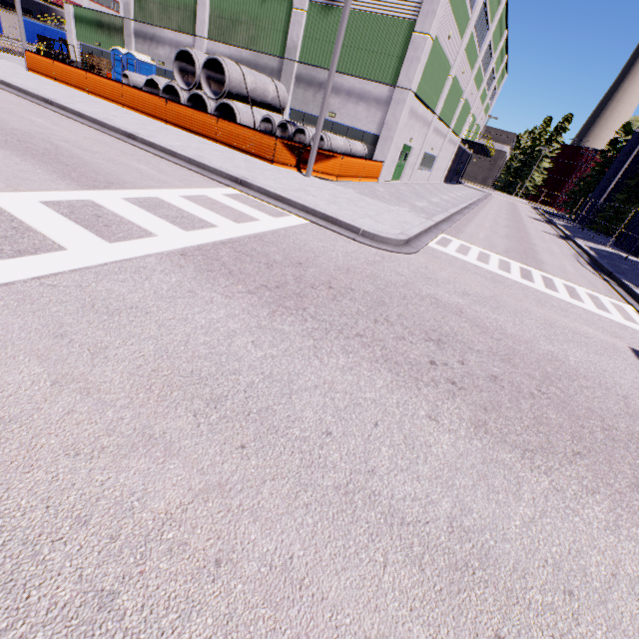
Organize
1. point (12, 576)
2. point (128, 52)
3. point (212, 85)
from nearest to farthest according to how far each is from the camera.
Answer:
1. point (12, 576)
2. point (212, 85)
3. point (128, 52)

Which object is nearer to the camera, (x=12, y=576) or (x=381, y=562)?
(x=12, y=576)

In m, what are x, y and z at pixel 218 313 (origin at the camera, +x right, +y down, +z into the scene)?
(-1.28, -0.08, 4.02)

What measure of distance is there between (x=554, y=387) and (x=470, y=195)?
42479 millimetres

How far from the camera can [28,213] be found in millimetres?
4906

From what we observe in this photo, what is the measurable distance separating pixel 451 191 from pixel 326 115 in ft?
62.5

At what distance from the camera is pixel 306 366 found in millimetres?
3598

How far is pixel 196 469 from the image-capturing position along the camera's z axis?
2.31m

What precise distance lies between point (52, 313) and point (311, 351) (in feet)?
8.94

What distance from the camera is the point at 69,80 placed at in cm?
1820

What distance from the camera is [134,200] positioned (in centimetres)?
659

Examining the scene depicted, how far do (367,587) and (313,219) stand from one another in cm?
819

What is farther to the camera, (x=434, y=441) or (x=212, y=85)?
(x=212, y=85)

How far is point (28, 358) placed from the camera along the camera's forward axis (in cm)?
272

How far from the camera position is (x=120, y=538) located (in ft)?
6.11

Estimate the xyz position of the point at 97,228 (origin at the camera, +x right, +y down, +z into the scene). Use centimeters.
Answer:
(-354, -146, 510)

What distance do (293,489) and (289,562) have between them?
0.46m

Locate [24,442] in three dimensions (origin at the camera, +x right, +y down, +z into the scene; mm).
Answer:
(-1993, 833, 2158)

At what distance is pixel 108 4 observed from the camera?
69.4m

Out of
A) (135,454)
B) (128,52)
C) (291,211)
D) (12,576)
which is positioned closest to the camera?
(12,576)

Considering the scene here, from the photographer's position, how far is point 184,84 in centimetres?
1852

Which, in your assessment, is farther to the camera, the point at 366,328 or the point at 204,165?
the point at 204,165

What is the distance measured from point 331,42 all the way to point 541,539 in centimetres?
2521
